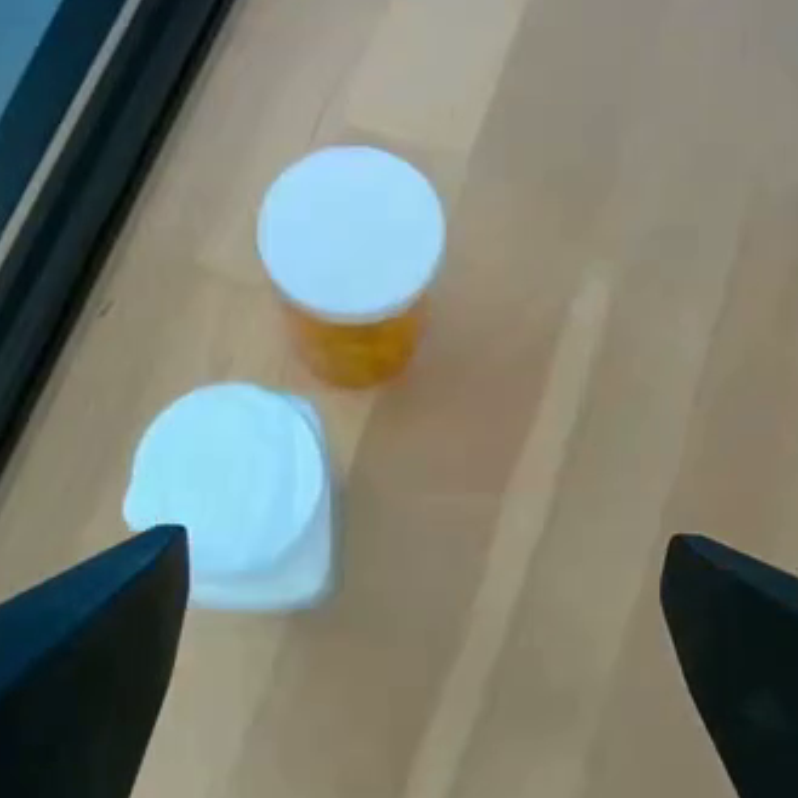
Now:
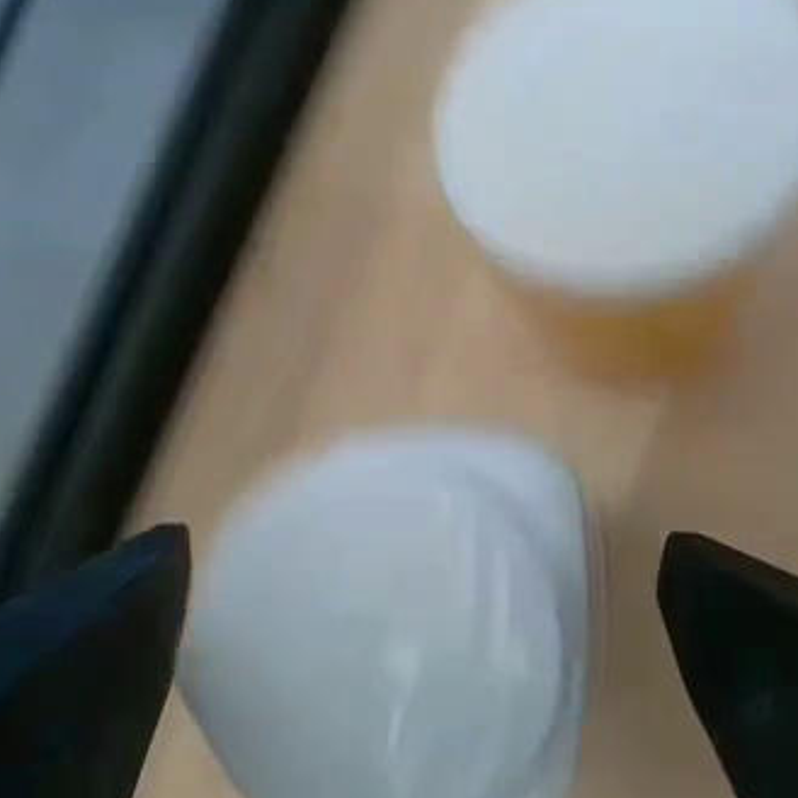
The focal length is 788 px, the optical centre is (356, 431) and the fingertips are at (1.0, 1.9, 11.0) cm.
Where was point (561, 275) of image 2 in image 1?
[329, 309]
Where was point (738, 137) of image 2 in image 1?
[405, 248]
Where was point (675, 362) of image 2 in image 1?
[380, 376]
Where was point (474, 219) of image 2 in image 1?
[275, 275]
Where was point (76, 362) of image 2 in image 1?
out of view
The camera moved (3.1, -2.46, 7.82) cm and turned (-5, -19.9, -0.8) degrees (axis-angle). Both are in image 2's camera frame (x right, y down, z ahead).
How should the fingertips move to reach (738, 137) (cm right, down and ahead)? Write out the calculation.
Match in image 1: (405, 248)
Lens distortion: small
With the camera's turn undone = (405, 248) rotated by (5, 19.9, 0.8) degrees = (707, 156)
Parallax in x = 707 − 738 = -31 px
Pixels from centre = 707 − 356 = 351 px
Depth = (focal length × move right − pixels from centre × move ahead) ÷ parallax = (788 × 3.1 − 351 × 7.82) ÷ (-31) = (2442.8 − 2744.82) ÷ (-31) = -302.02 ÷ (-31) = 9.7 cm
Right of the camera = (x − centre x) × depth ÷ focal length = (738 − 356) × 9.7 ÷ 788 = 4.7 cm
Down from the camera = (y − centre y) × depth ÷ focal length = (137 − 431) × 9.7 ÷ 788 = -3.6 cm
Offset = (right, down, depth) − fingertips = (4.7, -3.6, 9.7) − (1.0, 1.9, 11.0) = (3.7, -5.5, -1.3) cm
Between the fingers? no
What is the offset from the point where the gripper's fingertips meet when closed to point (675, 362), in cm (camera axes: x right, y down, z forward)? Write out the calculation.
Match in image 1: (380, 376)
Lens distortion: small
With the camera's turn undone = (380, 376) rotated by (5, 19.9, 0.8) degrees = (672, 301)
Parallax in y = 301 − 362 = -61 px
Pixels from centre = 301 − 431 = -130 px
Depth = (focal length × move down − pixels from centre × move ahead) ÷ parallax = (788 × (-2.46) − (-130) × 7.82) ÷ (-61) = (-1938.48 − (-1016.6)) ÷ (-61) = -921.88 ÷ (-61) = 15.1 cm
Right of the camera = (x − centre x) × depth ÷ focal length = (675 − 356) × 15.1 ÷ 788 = 6.1 cm
Down from the camera = (y − centre y) × depth ÷ focal length = (362 − 431) × 15.1 ÷ 788 = -1.3 cm
Offset = (right, down, depth) − fingertips = (6.1, -1.3, 15.1) − (1.0, 1.9, 11.0) = (5.1, -3.2, 4.1) cm
Between the fingers? no
